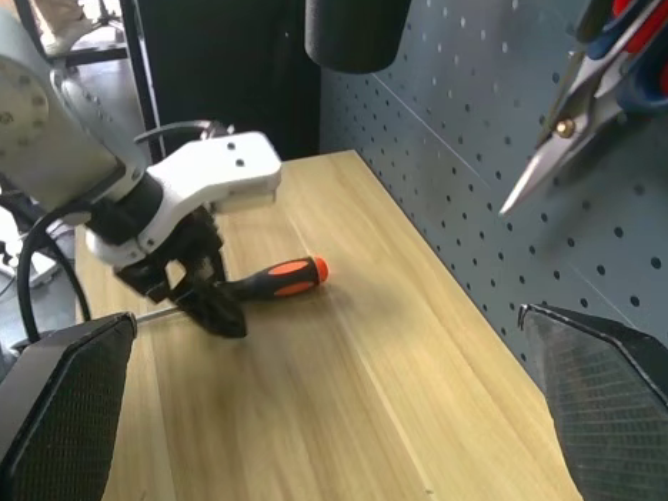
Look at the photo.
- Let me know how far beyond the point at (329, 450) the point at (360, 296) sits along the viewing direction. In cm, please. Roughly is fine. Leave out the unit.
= 11
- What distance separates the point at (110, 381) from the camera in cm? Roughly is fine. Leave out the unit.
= 9
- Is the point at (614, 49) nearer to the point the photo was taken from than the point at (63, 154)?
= yes
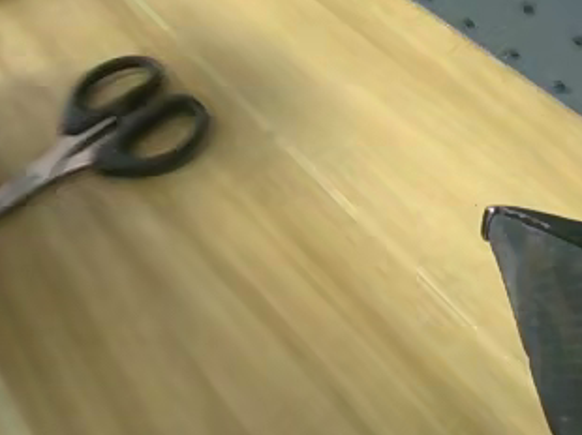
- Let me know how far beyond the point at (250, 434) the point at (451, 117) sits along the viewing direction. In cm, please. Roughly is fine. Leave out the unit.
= 8
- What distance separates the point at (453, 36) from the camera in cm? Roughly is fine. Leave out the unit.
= 35
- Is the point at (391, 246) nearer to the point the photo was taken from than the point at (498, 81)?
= yes
